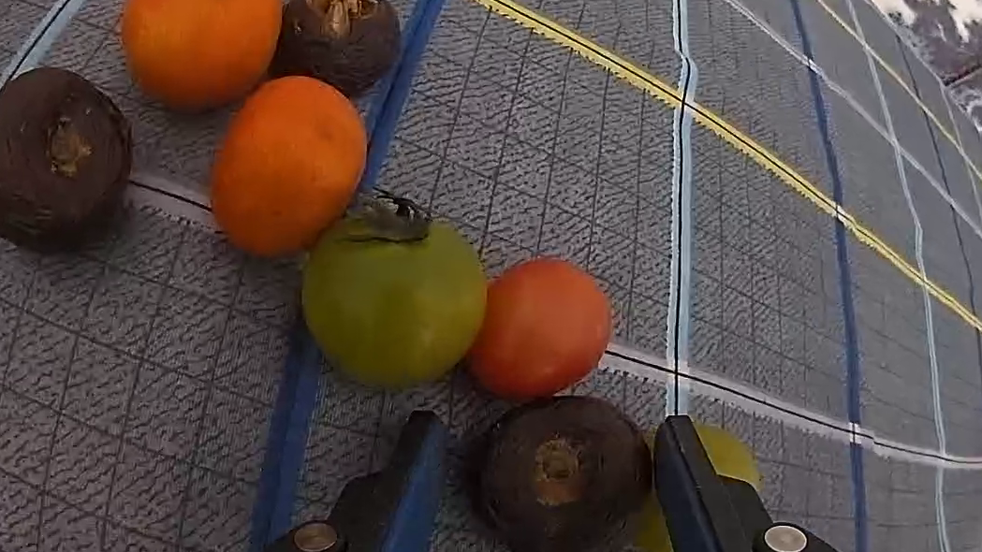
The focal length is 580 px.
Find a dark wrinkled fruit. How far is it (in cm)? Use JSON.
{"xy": [339, 35], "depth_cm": 12.6}
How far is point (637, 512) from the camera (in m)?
0.12
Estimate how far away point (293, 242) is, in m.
0.10
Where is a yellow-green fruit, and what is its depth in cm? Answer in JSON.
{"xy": [729, 453], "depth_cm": 13.6}
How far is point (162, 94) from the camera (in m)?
0.10
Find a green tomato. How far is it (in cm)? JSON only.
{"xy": [391, 297], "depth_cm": 10.6}
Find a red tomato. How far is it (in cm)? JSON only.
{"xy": [547, 322], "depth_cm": 12.1}
